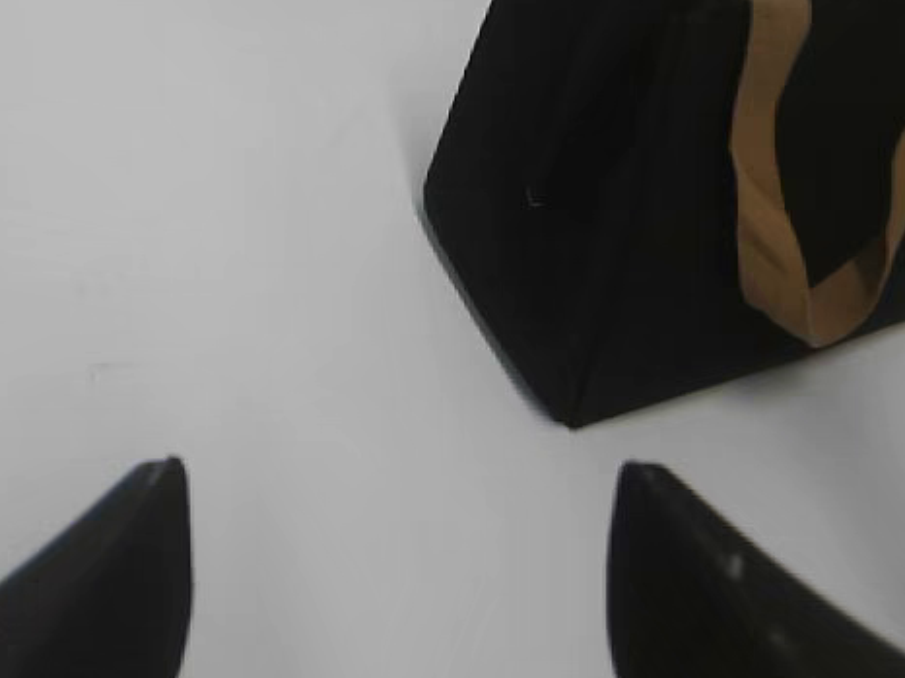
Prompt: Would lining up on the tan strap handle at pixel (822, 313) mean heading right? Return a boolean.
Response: True

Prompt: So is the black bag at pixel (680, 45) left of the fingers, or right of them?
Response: Right.

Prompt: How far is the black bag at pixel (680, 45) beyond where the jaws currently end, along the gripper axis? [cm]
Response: 20.0 cm.

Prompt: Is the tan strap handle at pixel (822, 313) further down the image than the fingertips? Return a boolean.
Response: False.

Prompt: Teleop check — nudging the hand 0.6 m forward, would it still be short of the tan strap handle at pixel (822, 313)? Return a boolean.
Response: False

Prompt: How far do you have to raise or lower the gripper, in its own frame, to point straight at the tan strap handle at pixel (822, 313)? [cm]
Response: Down 7.5 cm.

